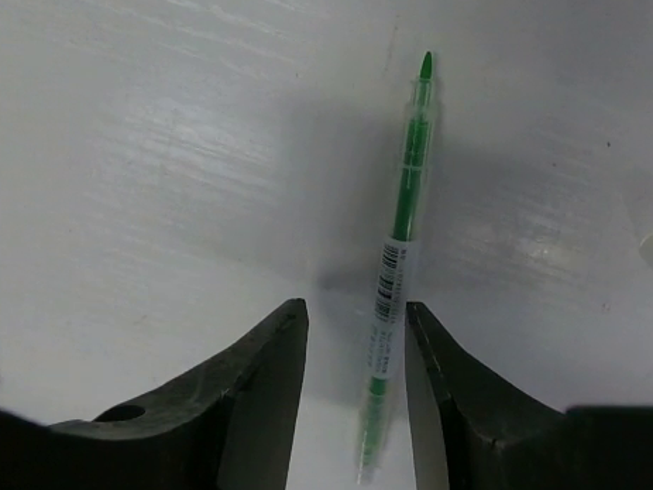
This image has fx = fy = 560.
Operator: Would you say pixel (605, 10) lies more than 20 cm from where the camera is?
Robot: no
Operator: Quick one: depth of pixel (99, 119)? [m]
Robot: 0.141 m from the camera.
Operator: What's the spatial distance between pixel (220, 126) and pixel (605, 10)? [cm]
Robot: I get 9.3 cm.
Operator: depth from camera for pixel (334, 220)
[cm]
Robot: Pixel (334, 220) sits about 14.9 cm away.
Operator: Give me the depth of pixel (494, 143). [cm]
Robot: Around 13.4 cm.
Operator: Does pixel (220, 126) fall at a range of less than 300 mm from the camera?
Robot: yes
